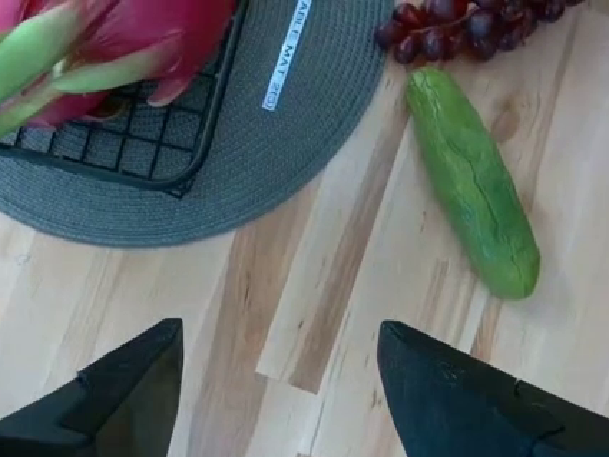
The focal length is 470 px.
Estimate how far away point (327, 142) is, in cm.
32.3
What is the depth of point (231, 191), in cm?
32.2
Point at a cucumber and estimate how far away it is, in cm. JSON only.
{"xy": [463, 159], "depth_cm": 28.6}
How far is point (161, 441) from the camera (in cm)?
8.7
